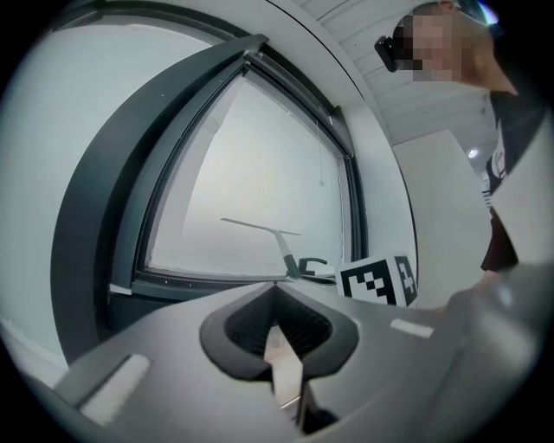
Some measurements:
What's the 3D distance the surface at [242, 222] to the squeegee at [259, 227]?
Roughly 0.046 meters.

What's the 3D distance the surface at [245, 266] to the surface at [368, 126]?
Roughly 1.215 meters.

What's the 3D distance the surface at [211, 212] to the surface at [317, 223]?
Roughly 0.403 meters.

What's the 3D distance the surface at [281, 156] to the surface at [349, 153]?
Roughly 0.580 meters.

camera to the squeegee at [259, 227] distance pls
The squeegee at [259, 227] sits about 0.336 meters away.

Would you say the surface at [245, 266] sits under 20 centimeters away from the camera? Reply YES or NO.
NO.

